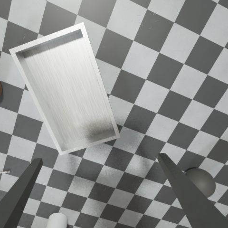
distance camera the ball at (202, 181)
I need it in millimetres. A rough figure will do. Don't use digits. two hundred thirty-three millimetres
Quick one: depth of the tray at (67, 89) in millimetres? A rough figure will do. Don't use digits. two hundred three millimetres
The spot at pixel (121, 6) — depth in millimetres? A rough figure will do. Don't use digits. one hundred eighty-two millimetres
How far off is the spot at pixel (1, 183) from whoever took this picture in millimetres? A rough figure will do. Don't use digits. two hundred forty-six millimetres
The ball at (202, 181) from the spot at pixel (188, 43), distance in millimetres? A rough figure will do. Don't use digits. one hundred seventy-five millimetres
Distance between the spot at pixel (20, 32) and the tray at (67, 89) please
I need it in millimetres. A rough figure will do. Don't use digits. seventy-nine millimetres
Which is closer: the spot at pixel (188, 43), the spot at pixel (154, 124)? the spot at pixel (188, 43)
